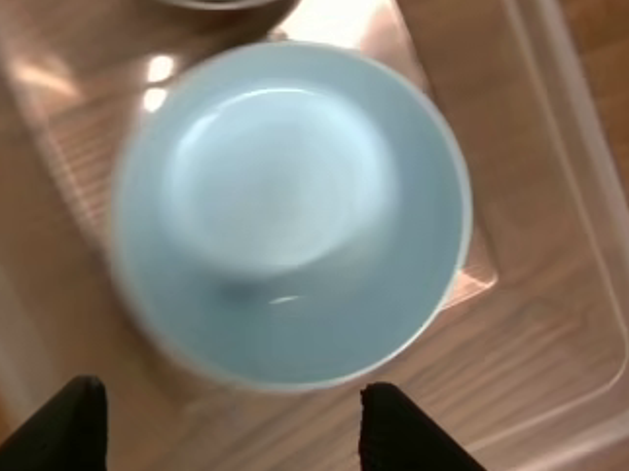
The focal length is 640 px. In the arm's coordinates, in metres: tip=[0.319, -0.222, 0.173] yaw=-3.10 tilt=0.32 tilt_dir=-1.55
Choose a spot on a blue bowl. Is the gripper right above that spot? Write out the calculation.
Blue bowl: pixel (295, 207)
Where the gripper would land: (232, 211)
Offset right in the picture ≈ 0.024 m
Offset up in the picture ≈ 0.002 m
Picture right, in the arm's axes = (cos(yaw), sin(yaw)) = (cos(-3.10), sin(-3.10)) = (-0.999, -0.042)
Picture up, in the arm's axes = (-sin(yaw), cos(yaw)) = (0.042, -0.999)
Move = offset right * picture right + offset up * picture up = 0.024 * (-0.999, -0.042) + 0.002 * (0.042, -0.999) = (-0.024, -0.003) m
New position = tip + move = (0.319, -0.222) + (-0.024, -0.003) = (0.295, -0.225) m
Length of the move = sqrt((-0.024)^2 + (-0.003)^2) = 0.024 m
Lined up (within 0.02 m)? 0.024 >= 0.02, so no
